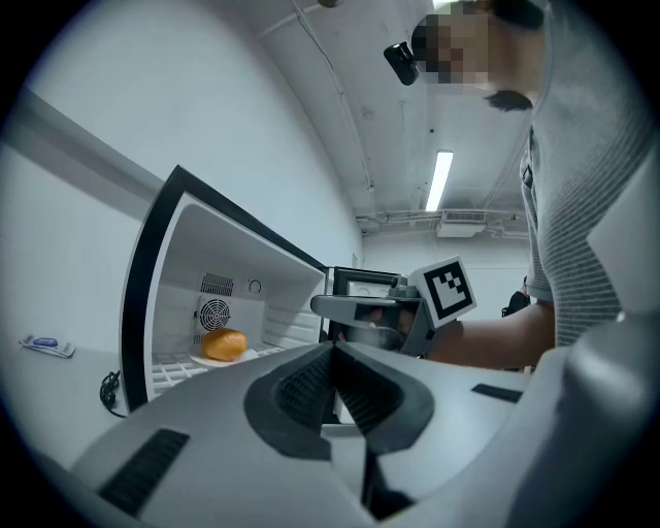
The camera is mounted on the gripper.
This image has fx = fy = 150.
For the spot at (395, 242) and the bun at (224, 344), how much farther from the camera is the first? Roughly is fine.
roughly 4.7 metres

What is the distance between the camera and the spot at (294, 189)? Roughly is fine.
roughly 1.5 metres

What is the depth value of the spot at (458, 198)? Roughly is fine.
roughly 3.2 metres

